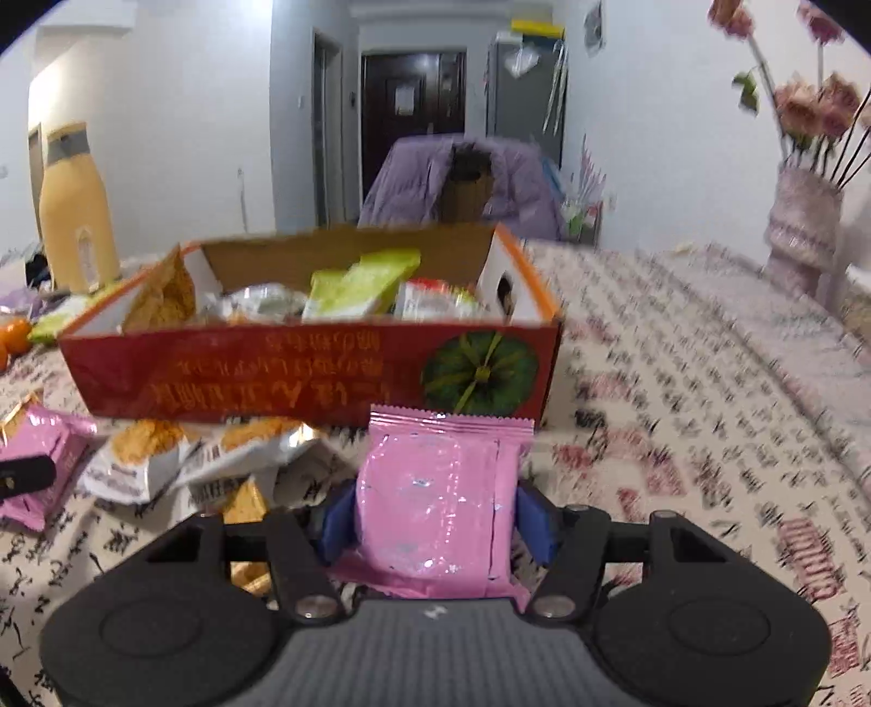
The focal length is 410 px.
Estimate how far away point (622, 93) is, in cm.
128.4
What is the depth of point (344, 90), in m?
3.241
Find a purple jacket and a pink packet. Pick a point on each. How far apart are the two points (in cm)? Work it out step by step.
Purple jacket: pixel (406, 190), depth ≈ 106.1 cm
Pink packet: pixel (436, 479), depth ≈ 13.2 cm
Offset in the image plane ≈ 61.9 cm
Depth offset = 106.1 - 13.2 = 92.9 cm
Total distance = √(offset in the image plane² + depth offset²) = √(61.9² + 92.9²) = 111.6 cm
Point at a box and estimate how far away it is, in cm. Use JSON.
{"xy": [319, 371], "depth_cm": 20.1}
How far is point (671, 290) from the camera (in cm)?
46.6
